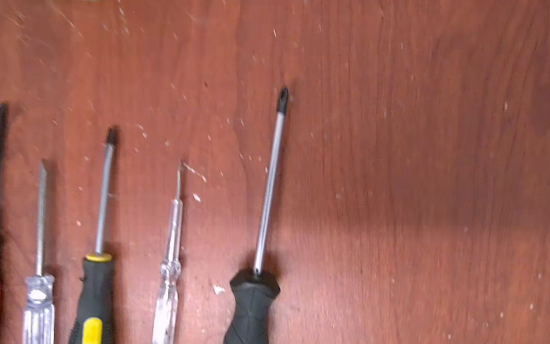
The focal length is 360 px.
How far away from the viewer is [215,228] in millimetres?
219

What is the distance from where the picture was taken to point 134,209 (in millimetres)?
224

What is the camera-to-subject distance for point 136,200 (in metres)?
0.224

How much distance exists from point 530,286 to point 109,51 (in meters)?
0.282

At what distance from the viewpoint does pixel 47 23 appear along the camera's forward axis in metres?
0.229

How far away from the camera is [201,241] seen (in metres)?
0.220

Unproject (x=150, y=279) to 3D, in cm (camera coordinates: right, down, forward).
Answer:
(-8.0, 6.6, 22.4)

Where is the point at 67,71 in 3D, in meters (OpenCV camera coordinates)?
(-0.128, -0.056, 0.228)

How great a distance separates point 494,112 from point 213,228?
6.89 inches

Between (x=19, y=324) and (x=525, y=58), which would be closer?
(x=525, y=58)

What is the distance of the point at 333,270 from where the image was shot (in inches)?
8.32

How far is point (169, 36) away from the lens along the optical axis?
0.726 feet

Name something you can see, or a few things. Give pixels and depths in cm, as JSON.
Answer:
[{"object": "green-and-black-handled screwdriver", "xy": [245, 342], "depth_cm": 18.9}]

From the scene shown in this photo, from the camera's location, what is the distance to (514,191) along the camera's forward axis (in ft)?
0.663

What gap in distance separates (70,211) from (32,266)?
0.046m

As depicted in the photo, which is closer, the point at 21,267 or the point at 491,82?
the point at 491,82

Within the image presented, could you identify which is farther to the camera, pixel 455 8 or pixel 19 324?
pixel 19 324

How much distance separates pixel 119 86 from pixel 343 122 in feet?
0.448
